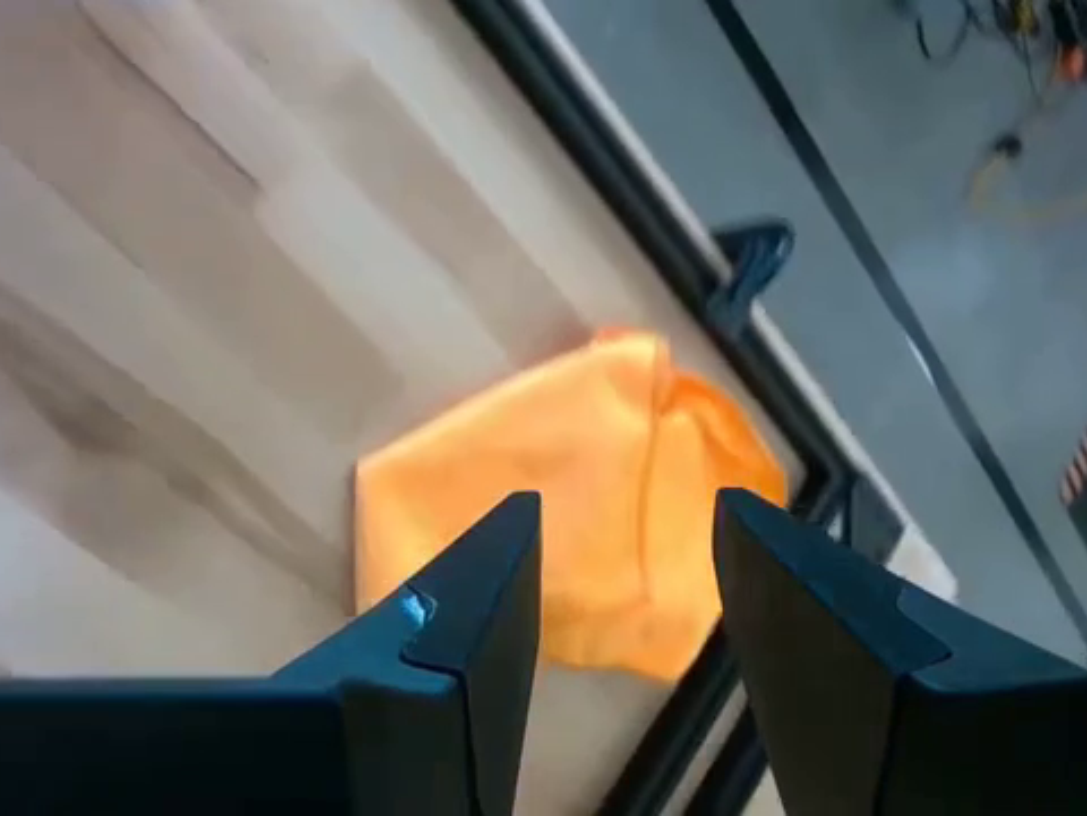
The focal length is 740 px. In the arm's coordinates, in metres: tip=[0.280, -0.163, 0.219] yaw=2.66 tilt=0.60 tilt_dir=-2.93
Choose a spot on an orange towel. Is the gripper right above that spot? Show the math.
Orange towel: at (560, 511)
Spot straight below the gripper: (342, 450)
Error right in the picture ≈ 0.093 m
Error up in the picture ≈ -0.028 m
Picture right, in the arm's axes = (cos(yaw), sin(yaw)) = (cos(2.66), sin(2.66)) = (-0.886, 0.463)
Picture up, in the arm's axes = (-sin(yaw), cos(yaw)) = (-0.463, -0.886)
Move = error right × picture right + error up × picture up = 0.093 × (-0.886, 0.463) + (-0.028) × (-0.463, -0.886) = (-0.069, 0.068) m
Goal = tip + move = (0.280, -0.163) + (-0.069, 0.068) = (0.211, -0.095) m
Length of the move = √((-0.069)² + 0.068²) = 0.097 m
Lined up (within 0.02 m)? 0.097 ≥ 0.02, so no
